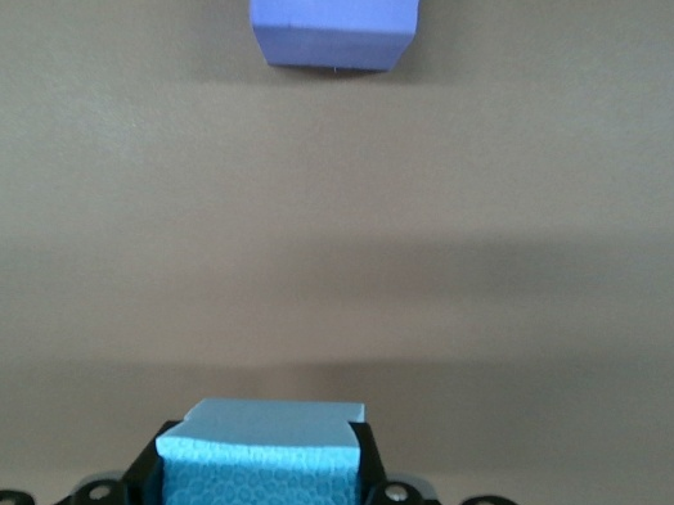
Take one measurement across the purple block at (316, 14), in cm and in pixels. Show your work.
Actual span: about 5.9 cm
Opposite edges: (250, 14), (418, 14)
Span in the image = 418 - 250 = 168 px
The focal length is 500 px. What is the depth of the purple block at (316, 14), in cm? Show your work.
Distance from the camera = focal length * actual span / span in the image = 500 * 5.9 / 168 = 17.6 cm
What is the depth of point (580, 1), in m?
0.227
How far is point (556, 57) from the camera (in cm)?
23.1
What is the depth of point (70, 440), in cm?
26.6
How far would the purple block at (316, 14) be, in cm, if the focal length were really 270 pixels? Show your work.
Distance from the camera = focal length * actual span / span in the image = 270 * 5.9 / 168 = 9.5 cm
